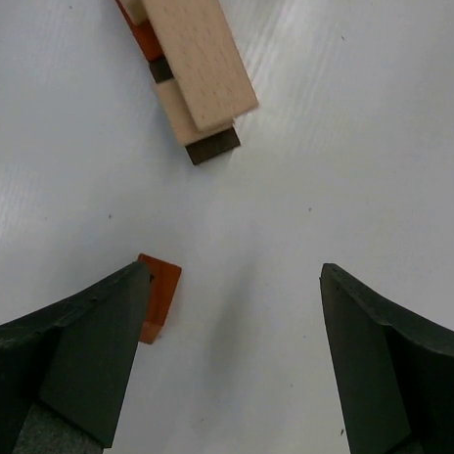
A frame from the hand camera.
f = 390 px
Input: Suppose someone insists the separate small orange-red block seen at x=166, y=274 is not farther from the camera than the long pale tan block seen at x=188, y=20. Are they wrong or right? Format: JSON
Output: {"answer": "wrong"}
Input: When laying out callouts, which side of the separate small orange-red block seen at x=166, y=274, left or right, is nearer the gripper? Format: JSON
Output: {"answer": "right"}
